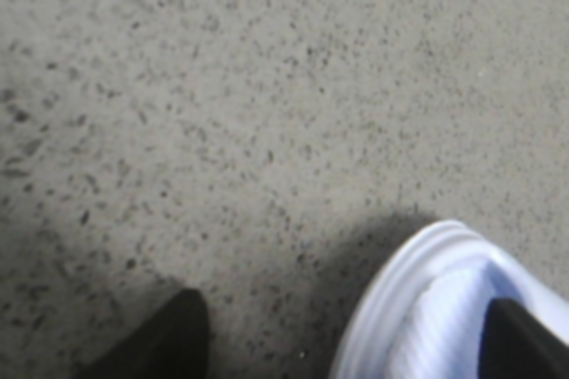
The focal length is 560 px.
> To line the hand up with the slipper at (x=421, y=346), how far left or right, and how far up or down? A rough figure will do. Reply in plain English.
1 inch right and 1 inch down, roughly.
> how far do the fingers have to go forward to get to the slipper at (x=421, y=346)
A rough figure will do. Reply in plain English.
About 1 inch.
